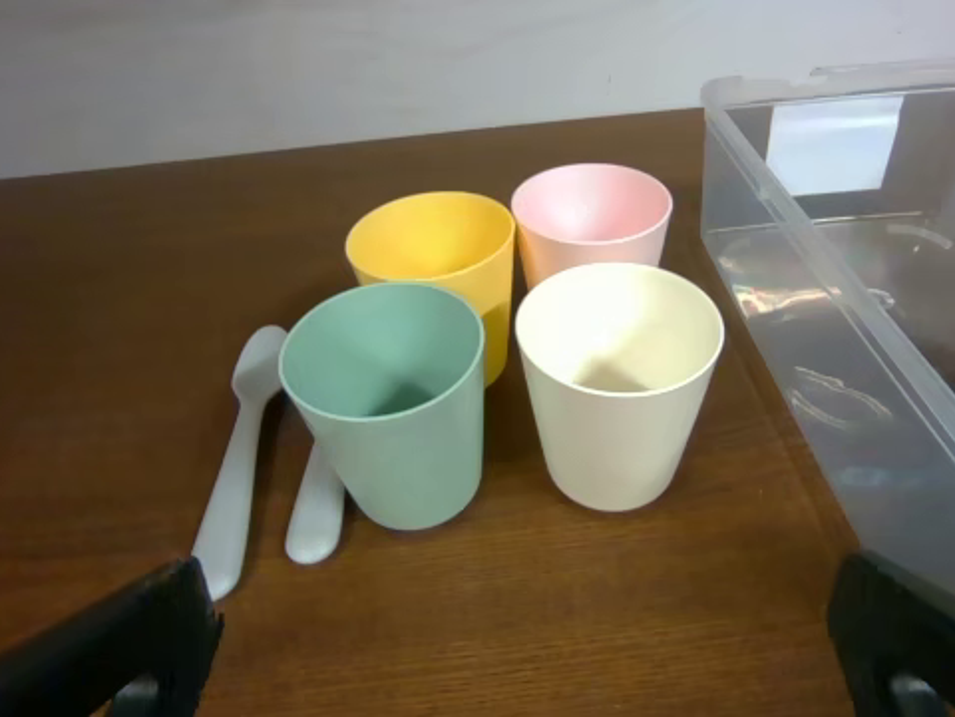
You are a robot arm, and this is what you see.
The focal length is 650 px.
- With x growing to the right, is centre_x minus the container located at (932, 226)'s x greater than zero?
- No
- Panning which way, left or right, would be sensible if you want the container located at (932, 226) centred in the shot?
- Right
